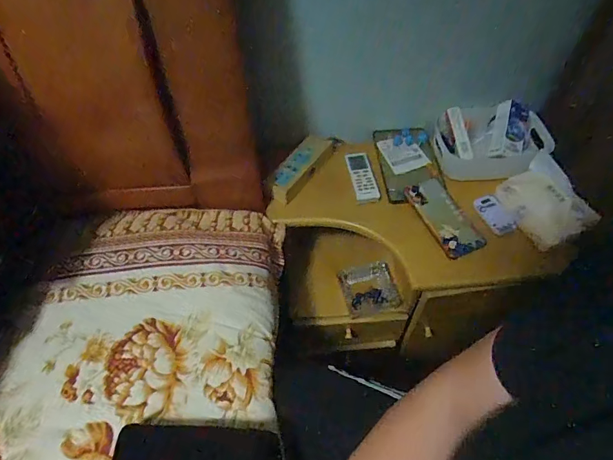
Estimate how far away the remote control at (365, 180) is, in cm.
77.7
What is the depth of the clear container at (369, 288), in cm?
82.4
